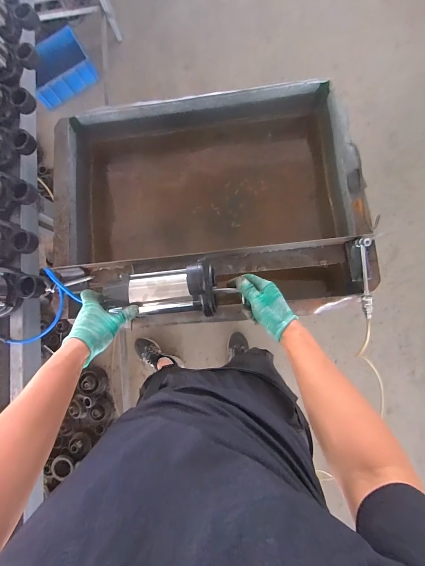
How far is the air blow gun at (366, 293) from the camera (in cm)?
56.6
